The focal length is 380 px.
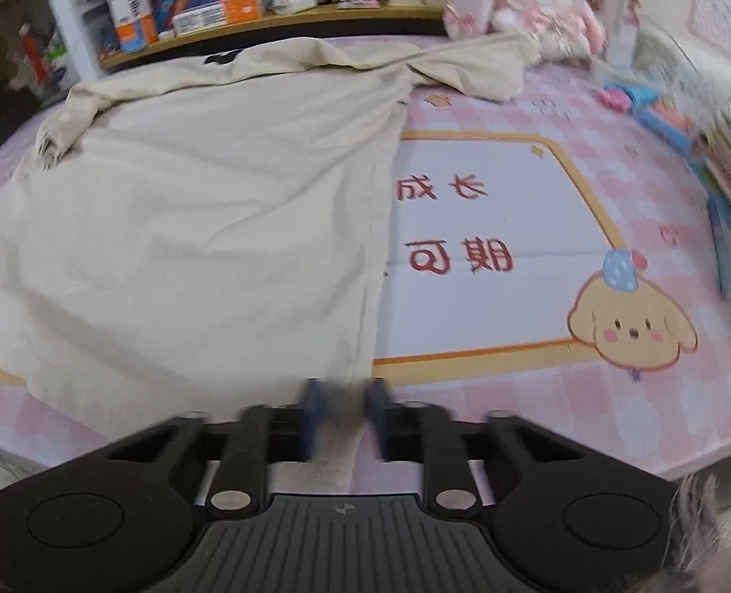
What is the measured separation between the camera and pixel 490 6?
38.4 cm

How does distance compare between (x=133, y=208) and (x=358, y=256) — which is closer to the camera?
(x=358, y=256)

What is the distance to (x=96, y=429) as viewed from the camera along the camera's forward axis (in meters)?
0.15

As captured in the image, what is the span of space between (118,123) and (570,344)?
0.51m

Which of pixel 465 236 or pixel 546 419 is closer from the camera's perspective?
pixel 546 419

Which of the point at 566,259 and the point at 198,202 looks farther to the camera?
the point at 198,202

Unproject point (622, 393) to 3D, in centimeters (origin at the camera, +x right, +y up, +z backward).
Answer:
(13.6, -5.0, -16.4)

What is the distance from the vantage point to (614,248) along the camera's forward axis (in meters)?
0.22

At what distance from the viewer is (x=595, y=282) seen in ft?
0.67

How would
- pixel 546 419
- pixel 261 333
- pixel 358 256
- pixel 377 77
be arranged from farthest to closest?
pixel 377 77 → pixel 358 256 → pixel 261 333 → pixel 546 419

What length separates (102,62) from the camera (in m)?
0.47

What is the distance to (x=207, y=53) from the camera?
0.51 metres

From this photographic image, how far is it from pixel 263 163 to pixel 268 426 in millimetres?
238

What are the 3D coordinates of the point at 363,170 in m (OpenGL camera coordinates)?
(-0.001, 0.089, -0.261)

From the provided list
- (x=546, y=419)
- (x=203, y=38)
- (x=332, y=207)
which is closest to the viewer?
(x=546, y=419)

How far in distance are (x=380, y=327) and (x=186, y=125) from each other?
0.984ft

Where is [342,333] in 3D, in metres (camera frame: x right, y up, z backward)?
(-0.011, -0.018, -0.186)

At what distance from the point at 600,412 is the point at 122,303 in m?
0.28

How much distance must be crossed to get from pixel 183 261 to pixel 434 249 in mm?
154

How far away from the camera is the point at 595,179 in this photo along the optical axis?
26.6cm

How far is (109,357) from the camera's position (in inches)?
7.07

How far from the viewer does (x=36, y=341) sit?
0.18 metres

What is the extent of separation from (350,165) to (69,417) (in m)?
0.25
